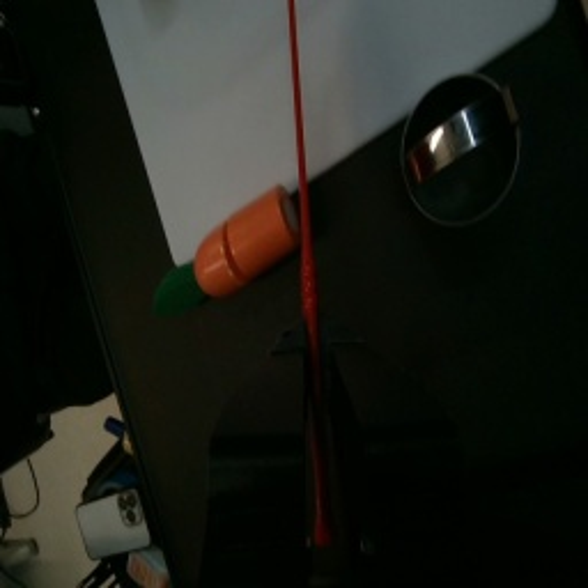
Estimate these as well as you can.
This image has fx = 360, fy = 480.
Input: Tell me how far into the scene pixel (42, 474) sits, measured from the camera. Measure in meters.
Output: 1.385
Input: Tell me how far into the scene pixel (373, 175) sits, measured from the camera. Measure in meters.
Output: 0.221
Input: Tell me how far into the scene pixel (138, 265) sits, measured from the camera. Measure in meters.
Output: 0.306
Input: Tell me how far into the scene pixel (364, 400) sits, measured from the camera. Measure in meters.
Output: 0.084
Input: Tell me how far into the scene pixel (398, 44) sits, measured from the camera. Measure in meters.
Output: 0.205
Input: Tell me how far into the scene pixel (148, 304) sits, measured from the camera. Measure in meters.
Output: 0.306
